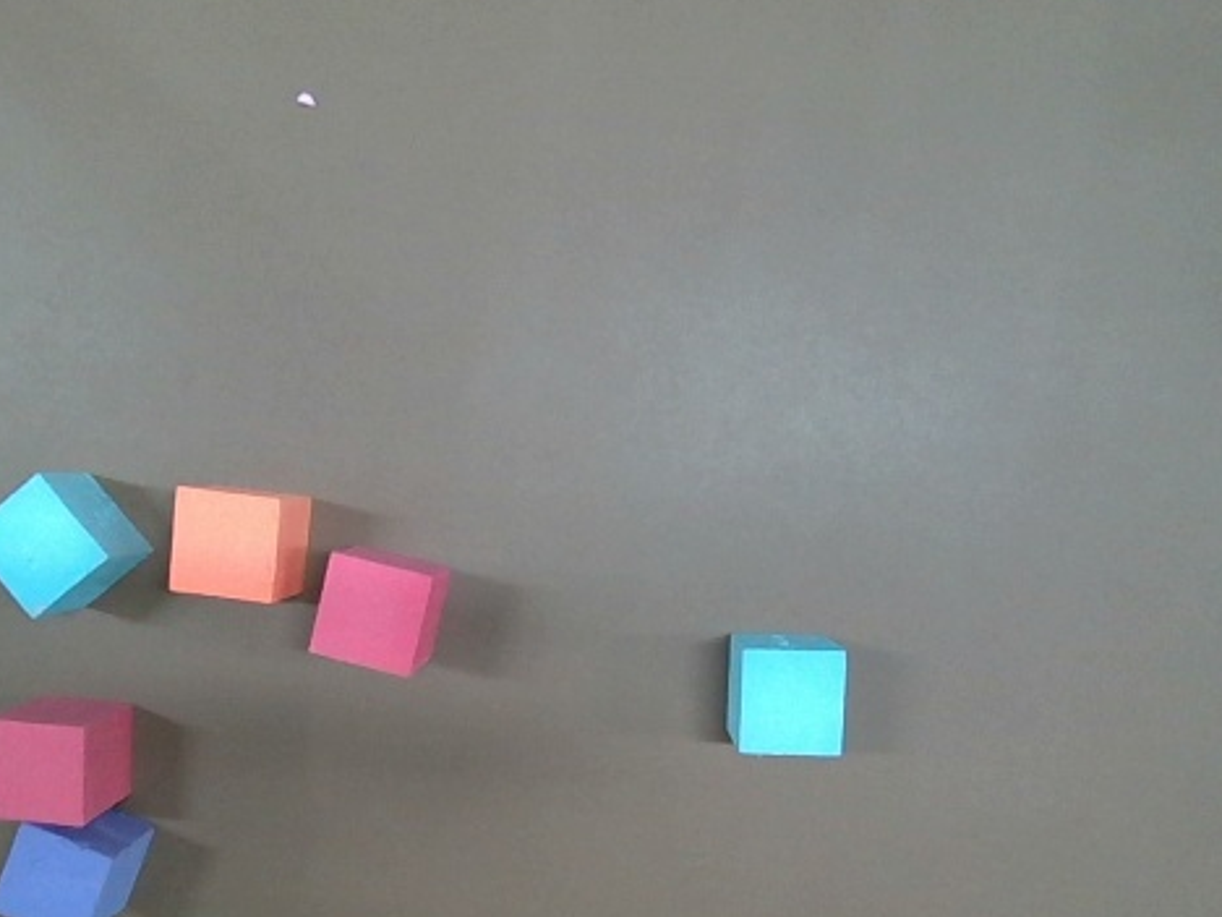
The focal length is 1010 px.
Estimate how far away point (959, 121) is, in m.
0.583
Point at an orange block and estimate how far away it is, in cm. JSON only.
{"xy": [238, 542], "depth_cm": 55.8}
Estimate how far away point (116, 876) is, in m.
0.604
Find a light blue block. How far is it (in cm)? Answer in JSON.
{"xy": [58, 542], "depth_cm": 56.4}
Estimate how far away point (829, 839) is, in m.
0.638
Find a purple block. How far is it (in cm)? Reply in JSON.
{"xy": [69, 876], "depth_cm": 58.9}
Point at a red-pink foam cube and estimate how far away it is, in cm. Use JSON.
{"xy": [58, 751], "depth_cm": 57.6}
